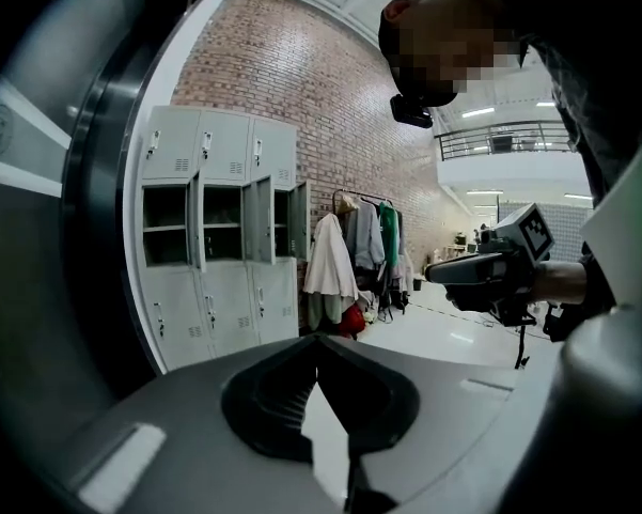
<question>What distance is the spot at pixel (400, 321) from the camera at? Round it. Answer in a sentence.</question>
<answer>From the lens, the spot at pixel (400, 321) is about 75 inches away.</answer>
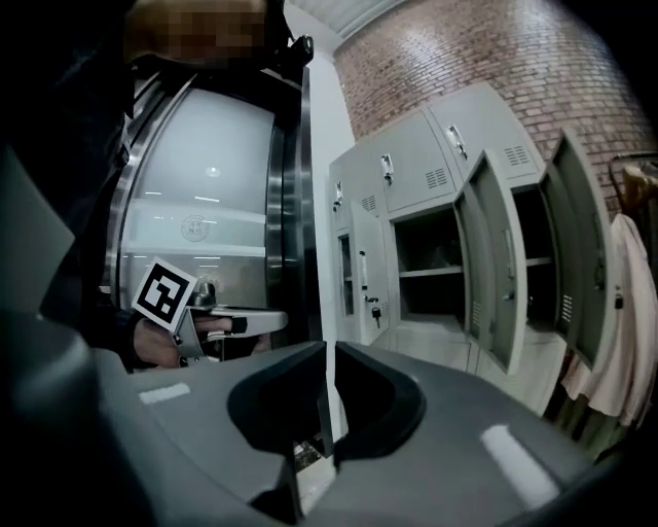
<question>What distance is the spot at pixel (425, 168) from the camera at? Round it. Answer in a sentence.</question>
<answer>From the lens, the spot at pixel (425, 168) is about 18 inches away.</answer>
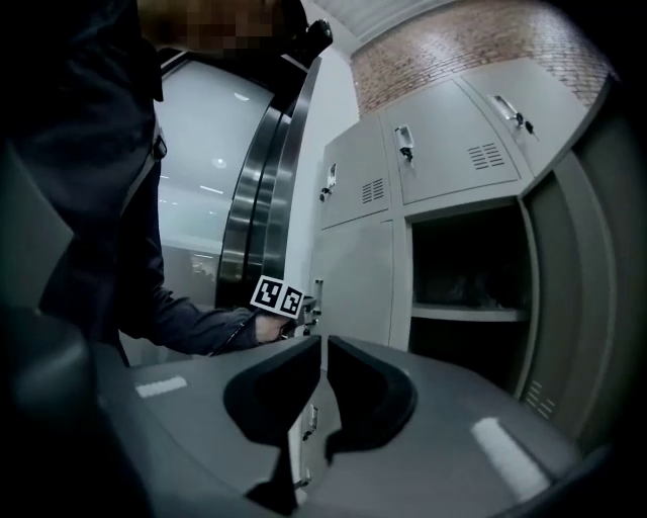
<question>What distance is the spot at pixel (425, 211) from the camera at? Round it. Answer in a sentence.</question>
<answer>From the lens, the spot at pixel (425, 211) is about 11 inches away.</answer>
